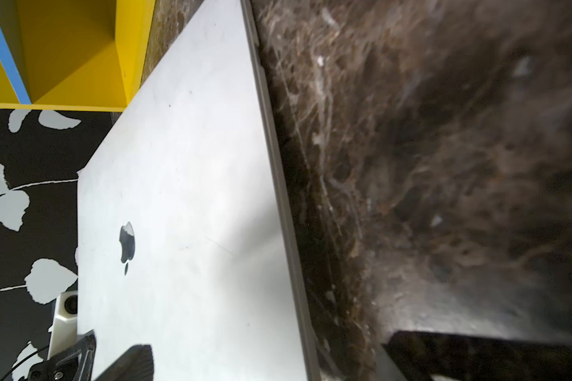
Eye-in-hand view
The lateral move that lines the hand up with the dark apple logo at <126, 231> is 0.120m left.
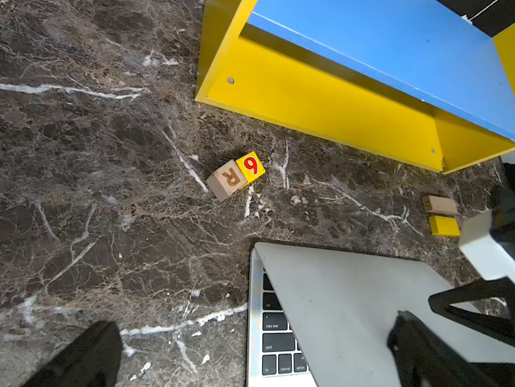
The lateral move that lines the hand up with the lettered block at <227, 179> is 0.031m left.
